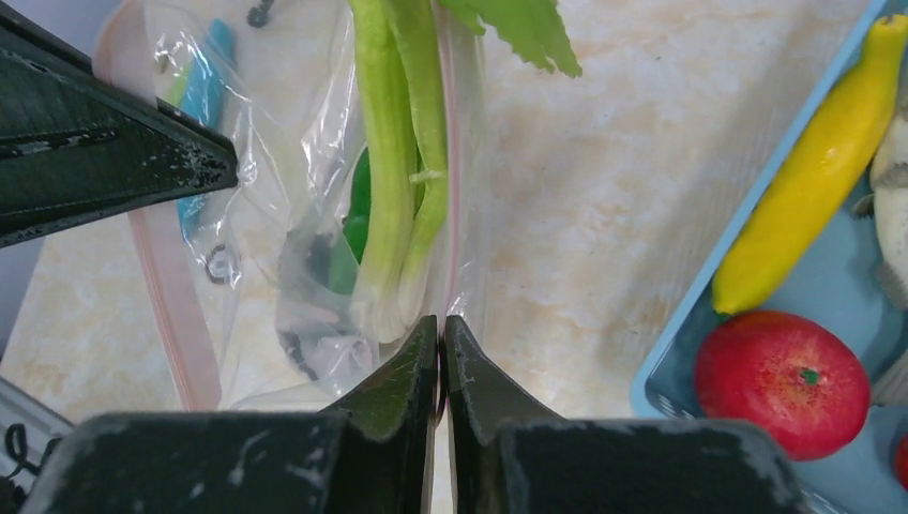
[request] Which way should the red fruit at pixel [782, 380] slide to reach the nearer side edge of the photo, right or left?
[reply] right
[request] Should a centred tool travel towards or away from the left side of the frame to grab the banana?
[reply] away from
